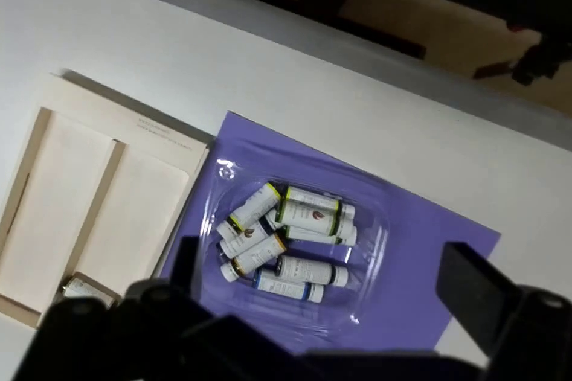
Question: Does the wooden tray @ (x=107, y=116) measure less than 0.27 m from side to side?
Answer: Yes

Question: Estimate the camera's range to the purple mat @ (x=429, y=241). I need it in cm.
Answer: 50.2 cm

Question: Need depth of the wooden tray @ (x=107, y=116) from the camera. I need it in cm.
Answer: 46.4 cm

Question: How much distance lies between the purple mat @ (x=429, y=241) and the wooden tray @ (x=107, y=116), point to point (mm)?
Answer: 380 mm

